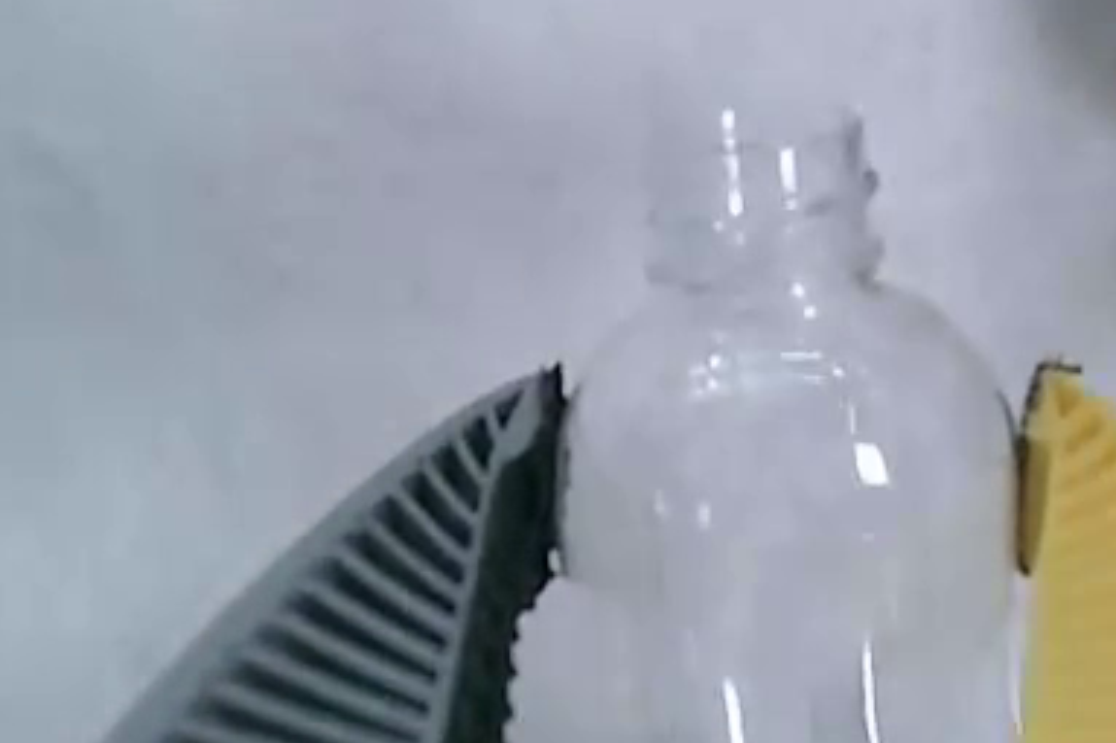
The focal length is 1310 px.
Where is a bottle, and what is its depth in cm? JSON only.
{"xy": [791, 488], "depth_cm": 11.3}
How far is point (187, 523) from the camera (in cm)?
19.7
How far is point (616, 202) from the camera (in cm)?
19.8
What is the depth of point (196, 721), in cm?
8.3
